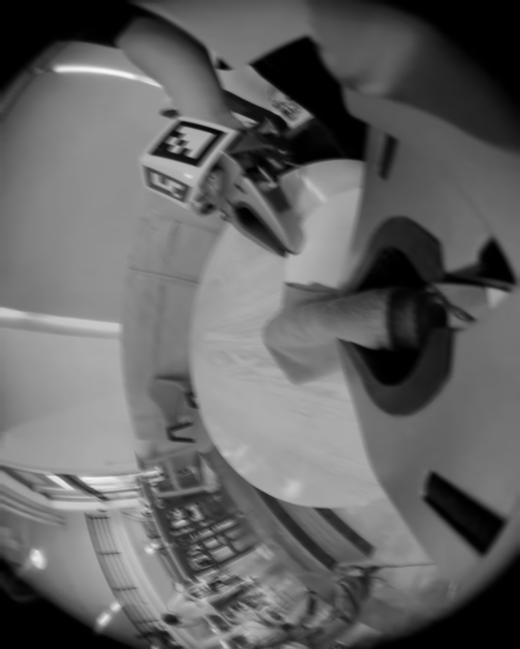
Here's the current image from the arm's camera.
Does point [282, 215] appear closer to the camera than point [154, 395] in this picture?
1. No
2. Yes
2. Yes
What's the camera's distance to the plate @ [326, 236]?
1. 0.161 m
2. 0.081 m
1. 0.161 m
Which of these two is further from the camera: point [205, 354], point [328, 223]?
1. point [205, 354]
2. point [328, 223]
1. point [205, 354]
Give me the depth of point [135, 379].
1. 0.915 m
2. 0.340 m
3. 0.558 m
1. 0.915 m
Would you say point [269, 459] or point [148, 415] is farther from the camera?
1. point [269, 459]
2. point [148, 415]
2. point [148, 415]
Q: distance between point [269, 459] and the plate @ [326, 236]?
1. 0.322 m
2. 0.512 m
1. 0.322 m
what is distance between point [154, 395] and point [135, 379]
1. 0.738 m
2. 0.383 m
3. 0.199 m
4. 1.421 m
3. 0.199 m
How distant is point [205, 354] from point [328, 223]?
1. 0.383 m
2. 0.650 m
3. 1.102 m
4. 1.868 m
1. 0.383 m
